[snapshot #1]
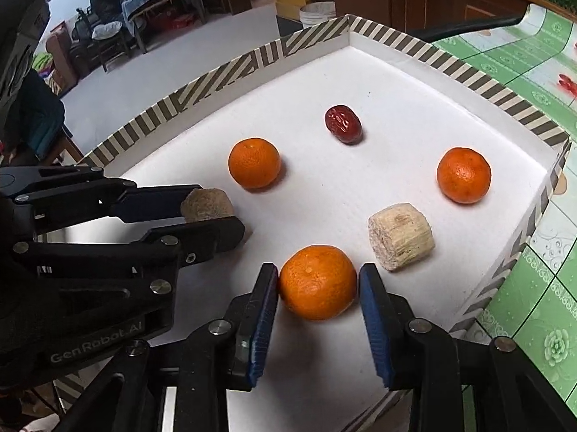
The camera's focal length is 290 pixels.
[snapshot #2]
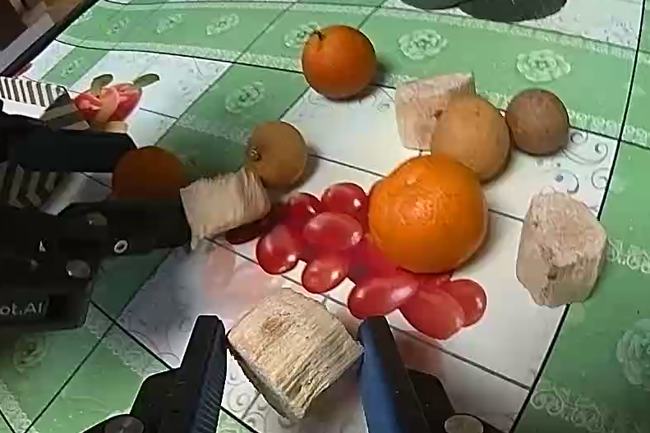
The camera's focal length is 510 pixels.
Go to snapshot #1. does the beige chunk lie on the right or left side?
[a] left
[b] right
b
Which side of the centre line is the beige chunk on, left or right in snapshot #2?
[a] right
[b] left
a
